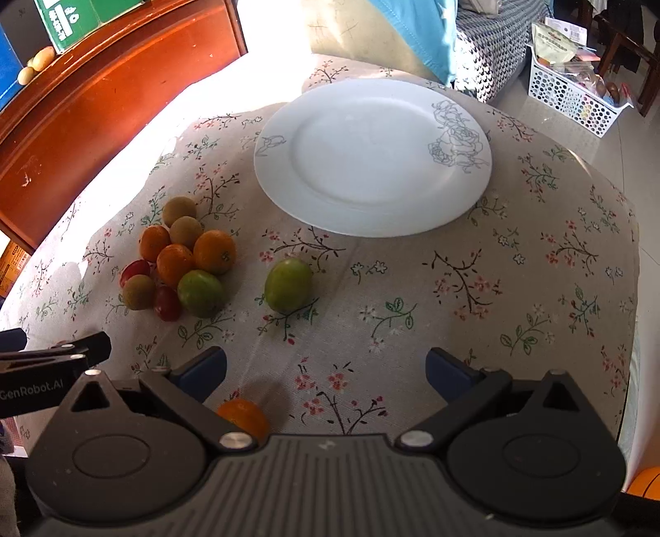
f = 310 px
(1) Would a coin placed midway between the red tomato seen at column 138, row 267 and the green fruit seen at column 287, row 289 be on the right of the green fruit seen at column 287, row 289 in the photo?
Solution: No
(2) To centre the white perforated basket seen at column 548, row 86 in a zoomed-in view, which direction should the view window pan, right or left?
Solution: Right
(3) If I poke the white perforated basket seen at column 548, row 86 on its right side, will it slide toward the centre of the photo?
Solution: Yes
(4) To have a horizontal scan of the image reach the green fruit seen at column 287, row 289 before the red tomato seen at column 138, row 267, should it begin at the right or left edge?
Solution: Right
